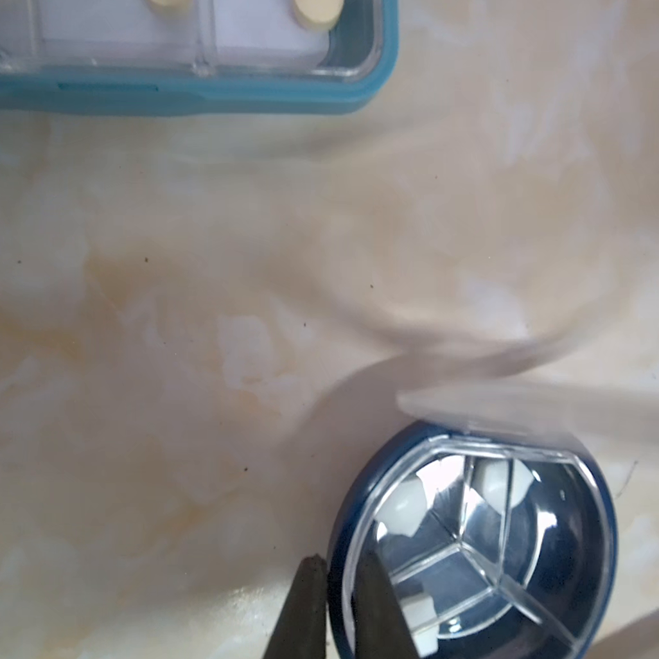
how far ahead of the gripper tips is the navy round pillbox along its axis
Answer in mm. about 15 millimeters
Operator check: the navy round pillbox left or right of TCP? right
